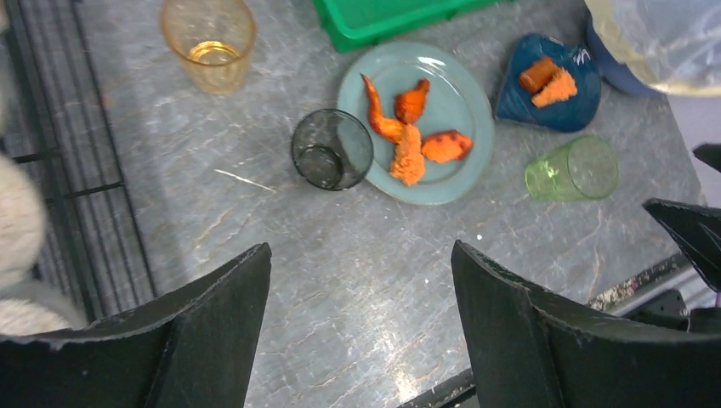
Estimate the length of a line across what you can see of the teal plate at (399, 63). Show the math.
True span ≈ 21.9 cm
Edges: (388, 44), (452, 200)
Span in pixels = √((452 − 388)² + (200 − 44)²) = 169 px
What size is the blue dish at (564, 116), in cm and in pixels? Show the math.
True span ≈ 13.1 cm
Edges: (542, 125), (564, 44)
Span in pixels = √((564 − 542)² + (125 − 44)²) = 84 px
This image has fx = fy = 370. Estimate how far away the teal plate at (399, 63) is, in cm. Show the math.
Depth = focal length × true span ÷ span in pixels = 370 × 21.9 ÷ 169 = 47.9 cm
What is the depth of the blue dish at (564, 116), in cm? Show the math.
Depth = focal length × true span ÷ span in pixels = 370 × 13.1 ÷ 84 = 57.7 cm
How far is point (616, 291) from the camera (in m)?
0.56
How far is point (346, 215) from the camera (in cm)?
44.8
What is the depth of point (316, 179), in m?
0.44
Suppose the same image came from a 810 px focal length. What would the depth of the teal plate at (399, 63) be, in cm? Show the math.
Depth = focal length × true span ÷ span in pixels = 810 × 21.9 ÷ 169 = 105.0 cm
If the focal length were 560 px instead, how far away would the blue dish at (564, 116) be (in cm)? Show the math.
Depth = focal length × true span ÷ span in pixels = 560 × 13.1 ÷ 84 = 87.3 cm
